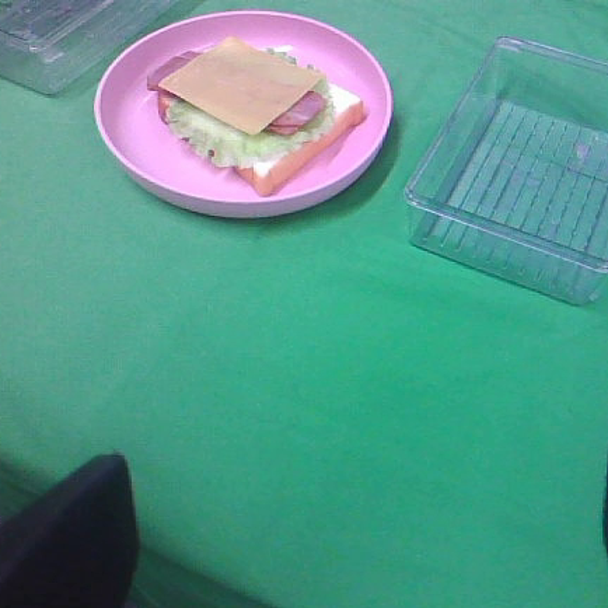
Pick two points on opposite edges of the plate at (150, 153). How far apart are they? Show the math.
Actual size ≈ 20.0 cm
Edge pixels: (95, 114), (391, 114)
Size in pixels = 391 - 95 = 296 px
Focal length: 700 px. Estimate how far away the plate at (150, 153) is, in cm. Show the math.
Distance = focal length * actual size / size in pixels = 700 * 20.0 / 296 = 47.3 cm
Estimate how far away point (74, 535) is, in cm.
9.6
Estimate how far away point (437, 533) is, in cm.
35.1
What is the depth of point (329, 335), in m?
0.417
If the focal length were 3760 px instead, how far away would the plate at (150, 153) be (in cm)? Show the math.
Distance = focal length * actual size / size in pixels = 3760 * 20.0 / 296 = 254.1 cm
